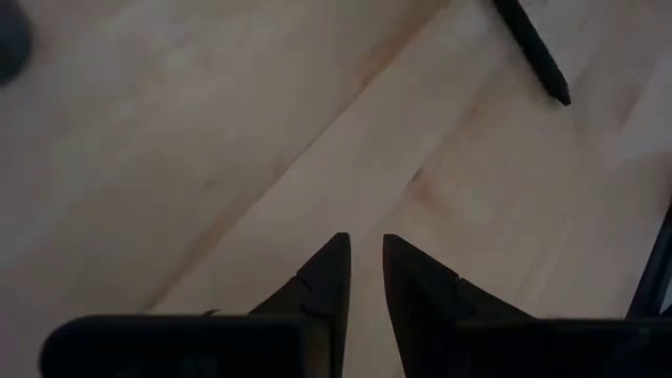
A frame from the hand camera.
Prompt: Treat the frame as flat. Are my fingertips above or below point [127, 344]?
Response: above

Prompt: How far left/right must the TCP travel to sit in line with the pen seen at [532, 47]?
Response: right by 10.8 centimeters

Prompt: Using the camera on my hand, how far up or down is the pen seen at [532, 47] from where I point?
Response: up by 6.8 centimeters

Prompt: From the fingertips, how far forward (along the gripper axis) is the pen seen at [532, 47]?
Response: 12.6 centimeters

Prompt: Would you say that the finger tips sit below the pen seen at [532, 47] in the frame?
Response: yes

